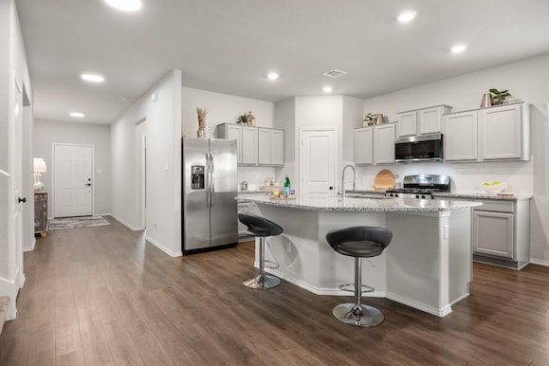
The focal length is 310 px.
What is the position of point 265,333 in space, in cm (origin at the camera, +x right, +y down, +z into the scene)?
(-7, 115, 235)

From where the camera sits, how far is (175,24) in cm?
320

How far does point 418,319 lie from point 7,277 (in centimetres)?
347

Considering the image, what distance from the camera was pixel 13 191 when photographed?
282 cm

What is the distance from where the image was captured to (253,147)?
6005 mm

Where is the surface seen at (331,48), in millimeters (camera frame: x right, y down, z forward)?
(713, -1691, 3917)

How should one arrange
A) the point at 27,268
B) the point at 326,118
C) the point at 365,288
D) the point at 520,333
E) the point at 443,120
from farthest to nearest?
the point at 326,118 → the point at 443,120 → the point at 27,268 → the point at 365,288 → the point at 520,333

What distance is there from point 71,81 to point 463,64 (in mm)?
6071

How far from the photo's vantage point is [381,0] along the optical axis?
9.34ft

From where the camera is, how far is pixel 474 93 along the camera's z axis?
483cm

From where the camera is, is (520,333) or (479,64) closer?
(520,333)

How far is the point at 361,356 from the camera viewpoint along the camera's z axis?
204cm

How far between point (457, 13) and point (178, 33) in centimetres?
289

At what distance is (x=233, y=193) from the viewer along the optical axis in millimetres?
5172

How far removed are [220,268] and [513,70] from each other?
4.91 meters

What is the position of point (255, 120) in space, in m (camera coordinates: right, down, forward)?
(-0.40, -1.27, 6.31)

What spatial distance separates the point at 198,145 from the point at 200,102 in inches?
49.6

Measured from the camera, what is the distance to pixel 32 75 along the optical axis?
4.75m

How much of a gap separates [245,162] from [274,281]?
2.94 m

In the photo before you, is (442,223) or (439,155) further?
(439,155)

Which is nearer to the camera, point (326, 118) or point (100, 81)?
point (100, 81)

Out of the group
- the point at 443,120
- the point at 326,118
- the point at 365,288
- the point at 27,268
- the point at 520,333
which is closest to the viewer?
the point at 520,333

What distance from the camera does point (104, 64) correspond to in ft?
14.2
